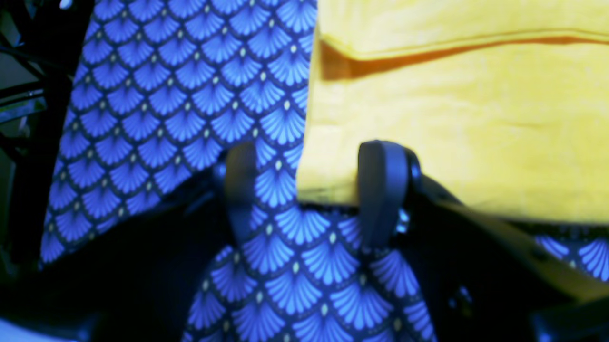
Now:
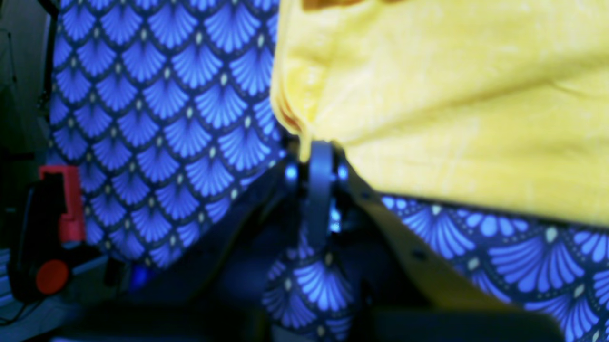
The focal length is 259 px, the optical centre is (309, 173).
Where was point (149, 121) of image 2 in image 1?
out of view
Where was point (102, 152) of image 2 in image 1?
out of view
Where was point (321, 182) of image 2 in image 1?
moved
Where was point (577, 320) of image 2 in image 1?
out of view
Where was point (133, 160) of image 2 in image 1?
out of view
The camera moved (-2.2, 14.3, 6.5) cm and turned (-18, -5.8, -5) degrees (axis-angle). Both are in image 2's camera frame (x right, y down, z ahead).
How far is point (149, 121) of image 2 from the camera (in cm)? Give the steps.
Match in image 1: out of view, so can't triangulate
Depth by eye ~ 15.6 cm
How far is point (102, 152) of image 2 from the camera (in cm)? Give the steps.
Match in image 1: out of view, so can't triangulate
Depth by eye ~ 17.1 cm
